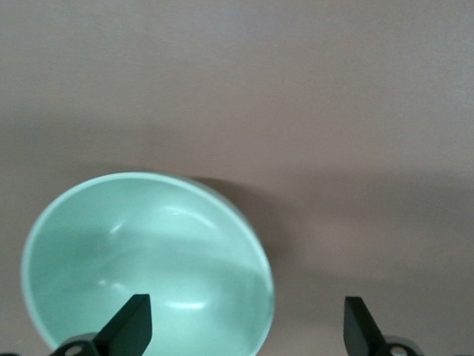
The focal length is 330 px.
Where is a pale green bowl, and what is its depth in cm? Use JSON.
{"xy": [124, 234], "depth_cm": 22.1}
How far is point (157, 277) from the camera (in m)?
0.23
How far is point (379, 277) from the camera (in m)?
0.23
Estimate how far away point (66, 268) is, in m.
0.20
